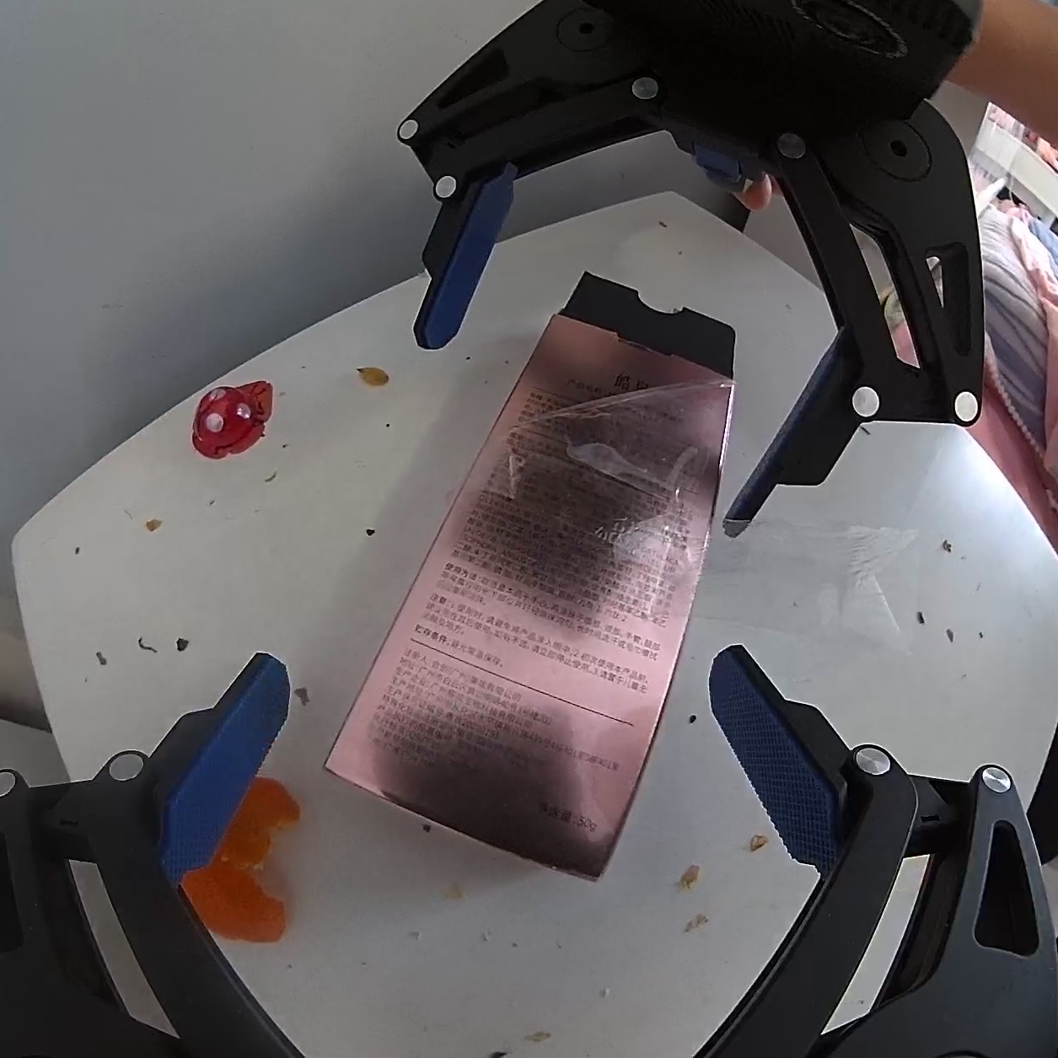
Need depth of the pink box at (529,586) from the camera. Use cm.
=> About 10.7 centimetres
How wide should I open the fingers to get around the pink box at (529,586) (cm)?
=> About 5.8 centimetres
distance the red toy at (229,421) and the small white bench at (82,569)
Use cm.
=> About 7.5 centimetres
